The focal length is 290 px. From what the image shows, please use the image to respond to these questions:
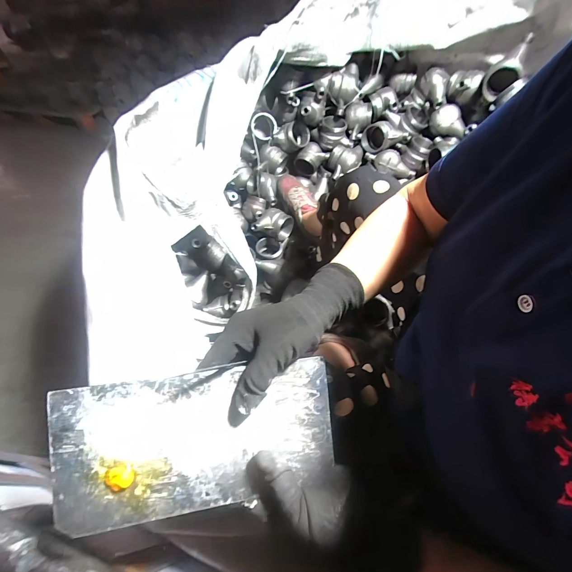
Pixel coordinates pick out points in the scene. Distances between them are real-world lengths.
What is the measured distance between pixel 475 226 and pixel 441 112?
0.79 meters

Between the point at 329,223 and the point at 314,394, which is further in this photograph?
the point at 329,223

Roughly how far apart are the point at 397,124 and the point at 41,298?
6.575 feet

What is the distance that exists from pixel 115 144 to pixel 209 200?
22.0cm

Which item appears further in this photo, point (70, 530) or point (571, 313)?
point (70, 530)

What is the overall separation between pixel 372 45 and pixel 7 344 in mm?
2202

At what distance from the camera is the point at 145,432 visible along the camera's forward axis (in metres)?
0.25

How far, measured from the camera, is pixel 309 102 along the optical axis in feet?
2.85

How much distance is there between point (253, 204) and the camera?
0.92m

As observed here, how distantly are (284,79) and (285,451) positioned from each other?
915 millimetres

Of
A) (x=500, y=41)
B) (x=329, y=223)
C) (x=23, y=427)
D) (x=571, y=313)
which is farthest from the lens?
(x=23, y=427)

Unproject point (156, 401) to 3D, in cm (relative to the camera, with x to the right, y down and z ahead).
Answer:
(-11.4, 10.1, 25.2)

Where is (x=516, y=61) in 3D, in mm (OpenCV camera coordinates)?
(548, -533, 682)

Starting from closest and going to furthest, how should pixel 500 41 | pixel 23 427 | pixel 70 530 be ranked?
pixel 70 530 < pixel 500 41 < pixel 23 427

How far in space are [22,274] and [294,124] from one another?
1.72 m

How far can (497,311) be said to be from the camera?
206 millimetres

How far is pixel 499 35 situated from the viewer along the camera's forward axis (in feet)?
2.32

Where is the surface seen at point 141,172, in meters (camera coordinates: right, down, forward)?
(-0.338, -0.265, 0.671)

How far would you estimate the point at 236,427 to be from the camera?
0.862 feet

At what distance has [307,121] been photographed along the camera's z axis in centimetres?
89.8

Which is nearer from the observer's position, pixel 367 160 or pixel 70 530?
pixel 70 530

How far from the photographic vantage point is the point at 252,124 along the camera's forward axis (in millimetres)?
934

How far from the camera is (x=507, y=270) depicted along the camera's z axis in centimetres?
20.5
